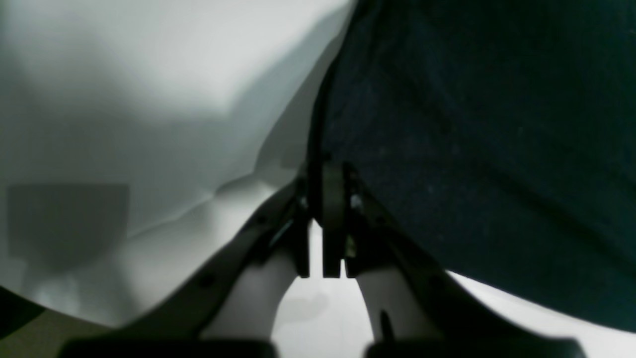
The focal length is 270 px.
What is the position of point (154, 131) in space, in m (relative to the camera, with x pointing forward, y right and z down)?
(0.128, -0.080, -0.024)

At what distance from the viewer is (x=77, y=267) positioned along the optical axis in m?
0.124

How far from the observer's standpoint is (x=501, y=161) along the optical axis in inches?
5.96

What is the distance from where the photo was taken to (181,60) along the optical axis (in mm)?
129

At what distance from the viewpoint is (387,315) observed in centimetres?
7.2

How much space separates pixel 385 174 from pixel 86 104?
0.476 feet

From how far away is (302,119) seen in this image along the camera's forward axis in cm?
14.0

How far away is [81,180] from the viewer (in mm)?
123

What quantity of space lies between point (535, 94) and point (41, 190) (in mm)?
258

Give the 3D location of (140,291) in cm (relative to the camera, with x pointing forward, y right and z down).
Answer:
(13.0, -8.9, 5.3)

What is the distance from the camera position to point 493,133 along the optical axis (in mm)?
149

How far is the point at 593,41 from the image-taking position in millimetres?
157

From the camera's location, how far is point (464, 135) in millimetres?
146

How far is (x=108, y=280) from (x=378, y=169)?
0.141m

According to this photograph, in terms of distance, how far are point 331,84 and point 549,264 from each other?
0.558 feet

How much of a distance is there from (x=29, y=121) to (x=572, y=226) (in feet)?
0.963

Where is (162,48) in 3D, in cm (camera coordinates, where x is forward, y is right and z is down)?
(12.7, -7.6, -6.3)

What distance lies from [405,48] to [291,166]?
0.270 ft
